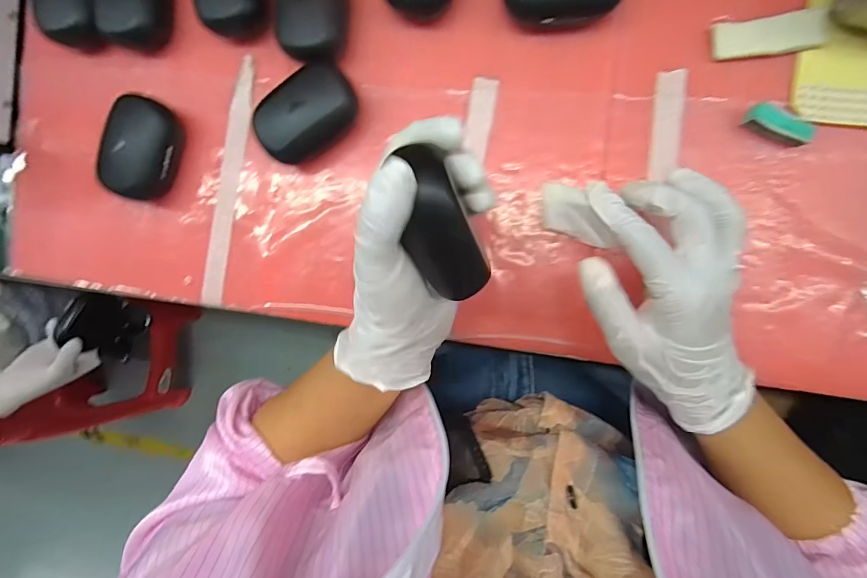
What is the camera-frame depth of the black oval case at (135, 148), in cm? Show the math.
Edge pixels: (139, 95), (139, 201)
True size parallel to the image plane ≈ 9.1 cm
Size in pixels = 201 − 95 = 106 px
Focal length ≈ 410 px
Distance from the camera = focal length × true size / size in pixels = 410 × 9.1 / 106 = 35.2 cm
